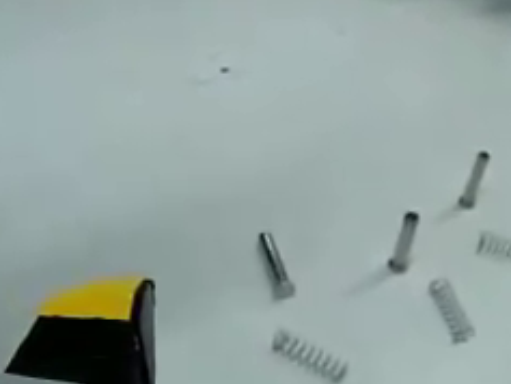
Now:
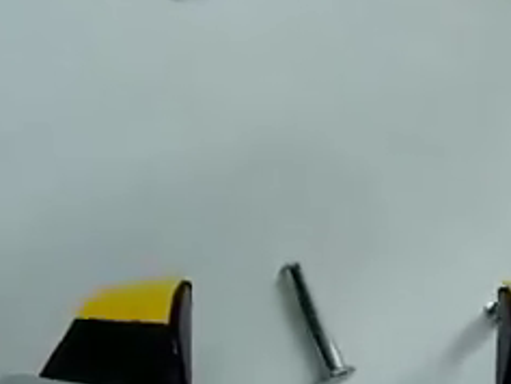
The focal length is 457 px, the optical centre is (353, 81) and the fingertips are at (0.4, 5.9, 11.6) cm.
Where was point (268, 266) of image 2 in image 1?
[251, 242]
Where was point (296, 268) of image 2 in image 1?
[266, 234]
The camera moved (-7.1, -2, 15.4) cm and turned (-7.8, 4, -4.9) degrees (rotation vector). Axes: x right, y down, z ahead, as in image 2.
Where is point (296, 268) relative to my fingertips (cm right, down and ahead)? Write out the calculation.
In image 1: (266, 234)
Lens distortion: large, but it mostly cancels out here
With the camera's turn undone = (266, 234) rotated by (7.8, -4, 4.9) degrees = (226, 160)
Disparity in y = 160 − 268 = -108 px
Pixels from centre = 160 − 81 = 79 px
Depth = (focal length × move down − pixels from centre × move ahead) ÷ disparity = (457 × (-2) − 79 × 15.4) ÷ (-108) = (-914 − 1216.6) ÷ (-108) = -2130.6 ÷ (-108) = 19.7 cm
Right of the camera ≈ -2.6 cm
Down from the camera ≈ 8.6 cm
Offset = (right, down, depth) − fingertips = (-2.6, 8.6, 19.7) − (0.4, 5.9, 11.6) = (-3.0, 2.7, 8.1) cm
Would closing now pinch that exact spot? no
